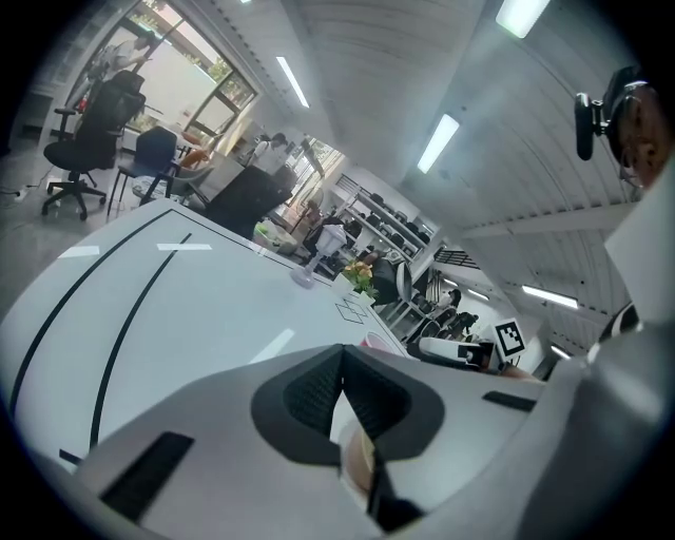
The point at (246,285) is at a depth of 270 millimeters.
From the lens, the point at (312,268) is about 445 millimeters away.
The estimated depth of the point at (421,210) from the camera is 3568 millimeters.
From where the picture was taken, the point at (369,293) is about 639 millimeters away.
